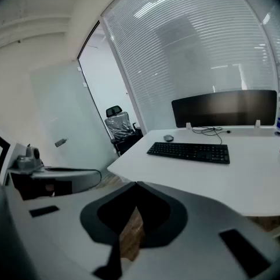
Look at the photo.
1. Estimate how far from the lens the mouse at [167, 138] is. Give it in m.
0.623 metres or so.
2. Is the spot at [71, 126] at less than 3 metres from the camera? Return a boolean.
True
